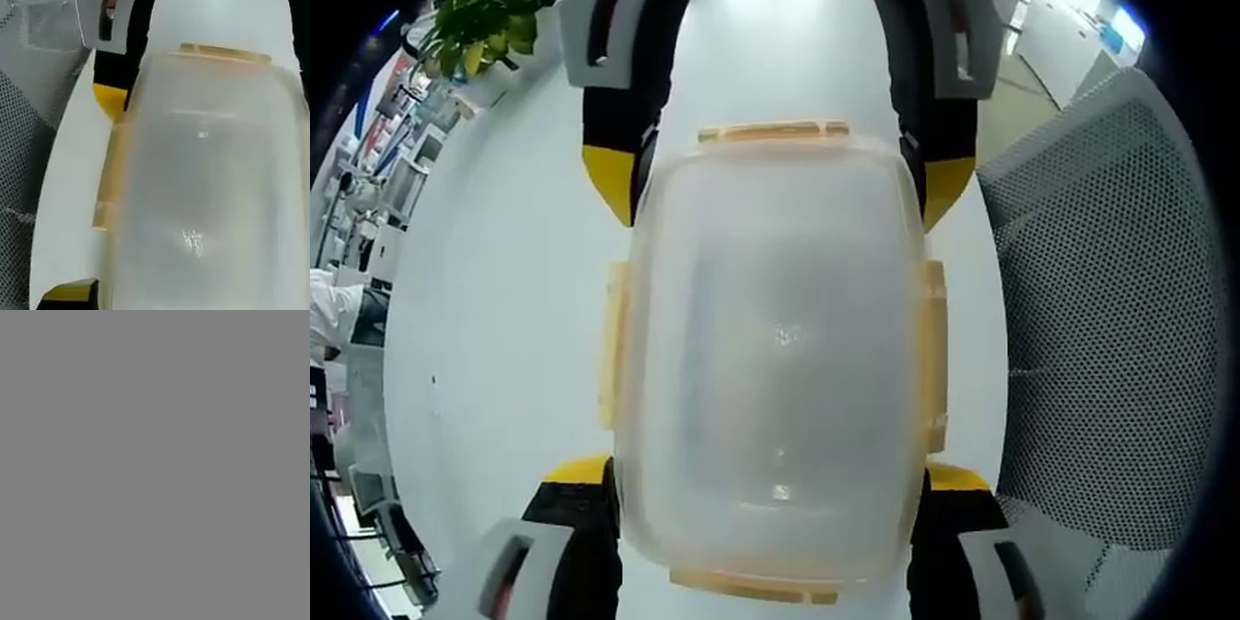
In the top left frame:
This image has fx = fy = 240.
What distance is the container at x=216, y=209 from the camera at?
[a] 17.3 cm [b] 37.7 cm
a
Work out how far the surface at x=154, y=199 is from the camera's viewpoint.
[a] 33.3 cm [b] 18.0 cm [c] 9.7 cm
b
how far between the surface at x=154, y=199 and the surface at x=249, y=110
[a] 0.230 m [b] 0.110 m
b
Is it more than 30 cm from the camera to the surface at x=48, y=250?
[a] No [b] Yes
a
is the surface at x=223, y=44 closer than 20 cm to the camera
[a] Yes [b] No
b
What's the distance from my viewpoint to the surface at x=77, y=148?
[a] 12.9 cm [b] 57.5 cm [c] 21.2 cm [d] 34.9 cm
c
